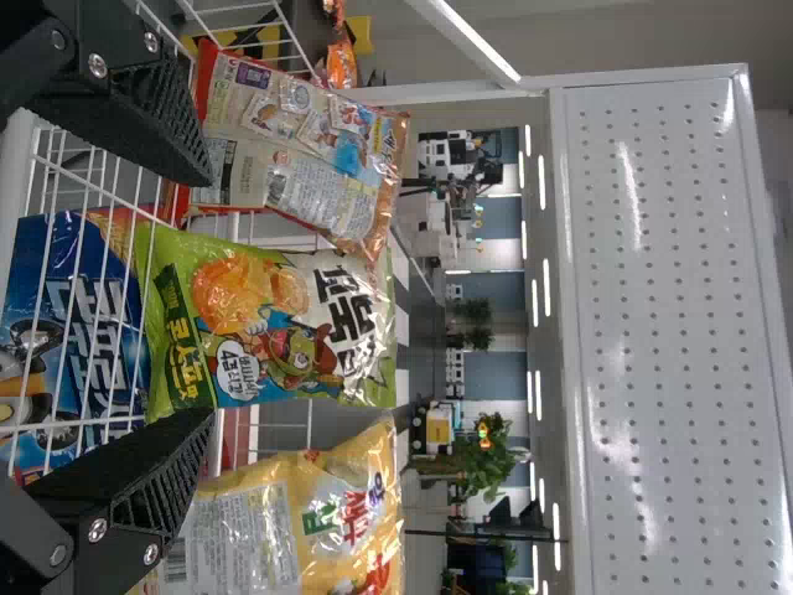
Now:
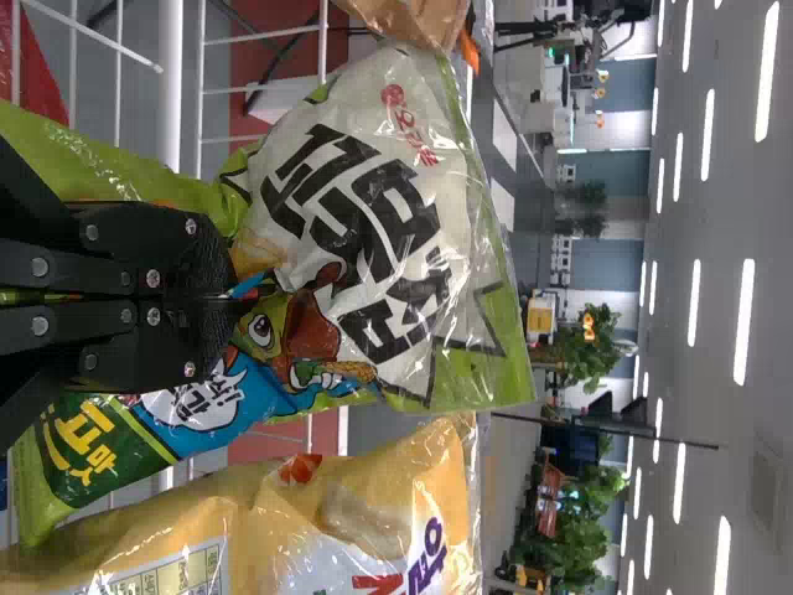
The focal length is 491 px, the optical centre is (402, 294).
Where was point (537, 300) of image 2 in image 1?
[434, 411]
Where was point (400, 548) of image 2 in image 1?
[364, 481]
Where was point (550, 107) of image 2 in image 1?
[436, 235]
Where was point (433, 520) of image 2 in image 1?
[378, 473]
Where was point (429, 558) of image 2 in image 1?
[377, 490]
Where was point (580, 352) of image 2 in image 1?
[478, 461]
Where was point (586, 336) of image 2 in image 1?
[482, 444]
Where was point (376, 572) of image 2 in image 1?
[353, 491]
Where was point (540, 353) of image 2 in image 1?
[441, 465]
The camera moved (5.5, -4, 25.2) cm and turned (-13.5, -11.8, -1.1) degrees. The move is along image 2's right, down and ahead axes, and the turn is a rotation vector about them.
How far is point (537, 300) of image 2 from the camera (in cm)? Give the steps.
Same point in image 1: (434, 411)
Lens distortion: small
With the camera's turn undone = (434, 411) rotated by (13.5, 11.8, 1.1) degrees = (535, 296)
Disparity in y = 296 - 300 = -4 px, too small to triangulate
Depth by eye ≈ 712.1 cm
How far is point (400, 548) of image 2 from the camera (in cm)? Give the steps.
Same point in image 1: (364, 481)
Lens distortion: small
With the camera's turn undone = (364, 481) rotated by (13.5, 11.8, 1.1) degrees = (463, 358)
Disparity in y = 358 - 548 = -190 px
Pixels from centre = 358 - 294 = 64 px
Depth = (focal length * move down - pixels from centre * move ahead) / disparity = (491 * (-4) - 64 * 25.2) / (-190) = (-1964 - 1612.8) / (-190) = -3576.8 / (-190) = 18.8 cm
